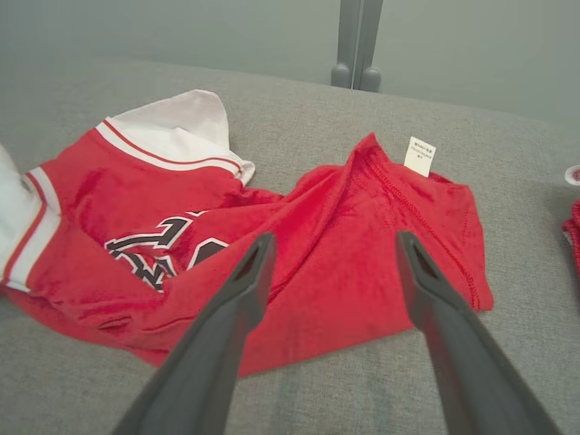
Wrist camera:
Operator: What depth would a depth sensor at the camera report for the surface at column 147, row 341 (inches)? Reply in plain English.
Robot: I'd estimate 6.5 in.
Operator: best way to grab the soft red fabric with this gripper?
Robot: Pinch a raised fold gently
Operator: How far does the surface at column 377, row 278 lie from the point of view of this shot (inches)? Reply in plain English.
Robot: About 7.4 in.
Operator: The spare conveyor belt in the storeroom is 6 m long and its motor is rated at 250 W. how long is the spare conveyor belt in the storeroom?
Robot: The spare conveyor belt is 6 m long.
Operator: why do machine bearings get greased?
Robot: Grease cuts friction and wear and helps keep dirt and moisture out.
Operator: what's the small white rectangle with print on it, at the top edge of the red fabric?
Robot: A label or tag
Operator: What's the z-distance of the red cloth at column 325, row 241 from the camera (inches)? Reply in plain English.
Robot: About 7.8 in from the camera.
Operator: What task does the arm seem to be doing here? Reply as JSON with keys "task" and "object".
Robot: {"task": "picking up or folding clothing", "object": "red garment"}
